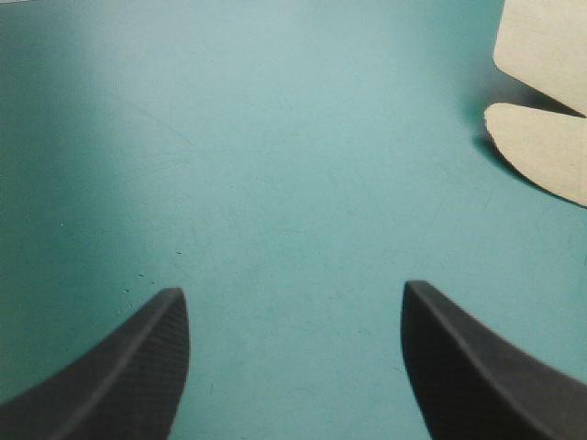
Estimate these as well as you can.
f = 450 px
<question>Determine the axial distance between the fingertips and the bare teal-green cover at (293,164).</question>
<answer>Close to 27.3 centimetres.</answer>
